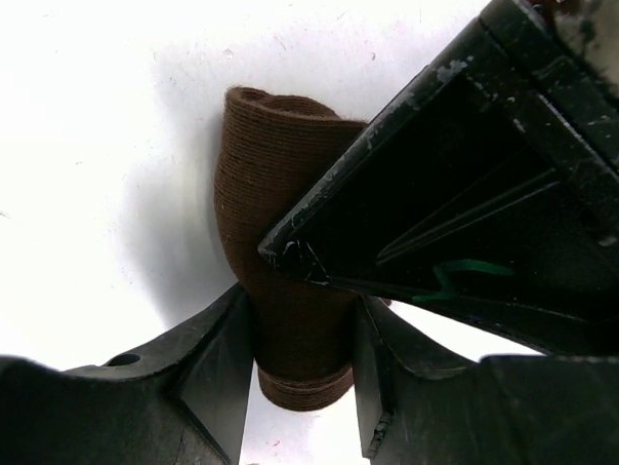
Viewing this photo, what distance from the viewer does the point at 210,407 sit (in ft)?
0.266

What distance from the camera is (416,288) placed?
9.3 cm

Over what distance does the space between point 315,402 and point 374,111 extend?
0.348 ft

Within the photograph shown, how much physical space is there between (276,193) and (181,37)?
0.058 m

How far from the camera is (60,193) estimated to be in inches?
4.74

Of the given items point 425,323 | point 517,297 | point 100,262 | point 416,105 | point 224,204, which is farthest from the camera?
point 425,323

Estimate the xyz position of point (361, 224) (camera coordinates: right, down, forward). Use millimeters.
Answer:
(11, -2, 89)

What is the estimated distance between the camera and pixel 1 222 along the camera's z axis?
11.7cm

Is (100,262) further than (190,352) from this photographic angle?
Yes

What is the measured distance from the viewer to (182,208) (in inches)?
5.32

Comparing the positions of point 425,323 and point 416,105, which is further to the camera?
point 425,323

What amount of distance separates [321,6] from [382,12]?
0.92 inches

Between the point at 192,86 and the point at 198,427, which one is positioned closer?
the point at 198,427

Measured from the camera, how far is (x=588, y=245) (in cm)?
6.8

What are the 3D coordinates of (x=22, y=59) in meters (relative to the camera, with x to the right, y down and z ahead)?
(-0.076, -0.046, 0.107)

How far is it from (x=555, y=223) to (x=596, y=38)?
0.031 metres

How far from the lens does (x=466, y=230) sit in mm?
77

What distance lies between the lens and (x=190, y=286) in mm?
145

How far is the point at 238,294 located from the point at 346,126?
0.188 feet

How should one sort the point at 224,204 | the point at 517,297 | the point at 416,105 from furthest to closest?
the point at 224,204 > the point at 517,297 > the point at 416,105

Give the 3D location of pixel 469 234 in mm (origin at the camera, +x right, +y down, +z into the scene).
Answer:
(31, 0, 78)

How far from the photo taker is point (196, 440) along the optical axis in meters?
0.074

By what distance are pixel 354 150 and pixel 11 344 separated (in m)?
0.127
